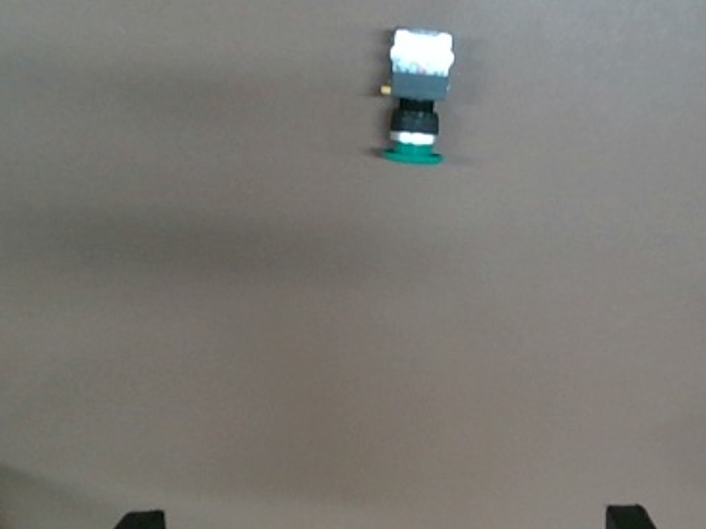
Operator: What's the distance to the button @ (418, 104) from the camera position?
Robot: The camera is 44.0 centimeters from the button @ (418, 104).
Operator: What is the distance between the camera and point (345, 241)?
Robot: Around 48.7 centimeters.
Operator: Point (397, 52) and point (553, 397): which of them is farther from the lens?
Robot: My answer is point (553, 397).
Operator: Need depth of point (316, 470) from the camera.
Robot: About 54.2 centimeters from the camera.
Operator: Work out how far point (660, 114) is from the camera's viewpoint.
Robot: Close to 44.7 centimeters.
Operator: How far off is point (443, 354) from whoever took this picture?
Robot: Looks like 50.8 centimeters.
Operator: Compute the depth of point (678, 197) in camera coordinates.
Robot: Depth: 46.3 centimeters.
Operator: how far away is point (553, 397) from point (345, 241)
Robot: It comes to 18.3 centimeters.
